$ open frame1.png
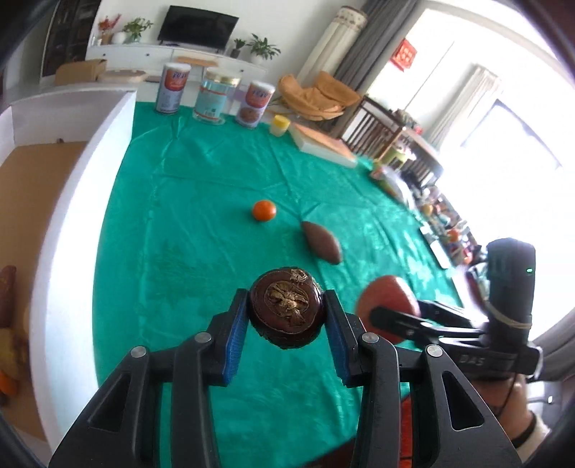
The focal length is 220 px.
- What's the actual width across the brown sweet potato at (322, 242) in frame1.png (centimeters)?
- ~4.2 centimeters
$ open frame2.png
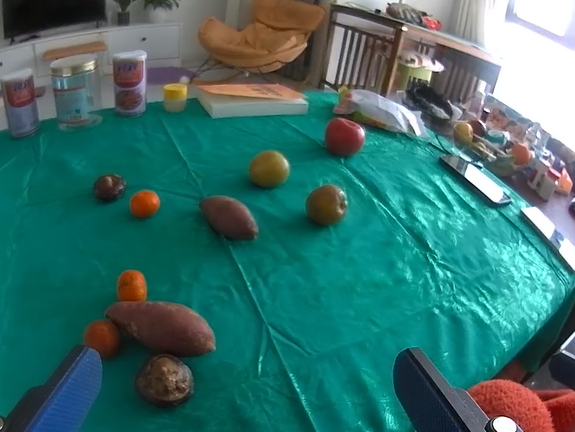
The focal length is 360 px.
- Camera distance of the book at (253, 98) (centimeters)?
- ~67.2 centimeters
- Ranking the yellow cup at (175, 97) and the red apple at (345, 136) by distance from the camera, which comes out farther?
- The yellow cup
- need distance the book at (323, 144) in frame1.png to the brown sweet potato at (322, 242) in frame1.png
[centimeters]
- ~39.9 centimeters
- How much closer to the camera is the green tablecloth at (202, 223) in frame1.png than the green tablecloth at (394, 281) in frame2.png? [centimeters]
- 8.0 centimeters
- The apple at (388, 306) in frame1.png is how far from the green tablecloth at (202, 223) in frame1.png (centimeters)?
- ~24.3 centimeters
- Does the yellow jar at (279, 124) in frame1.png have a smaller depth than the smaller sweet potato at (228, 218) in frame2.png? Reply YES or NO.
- NO
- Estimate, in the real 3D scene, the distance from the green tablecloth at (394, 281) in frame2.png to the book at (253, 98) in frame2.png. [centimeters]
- ~47.9 centimeters
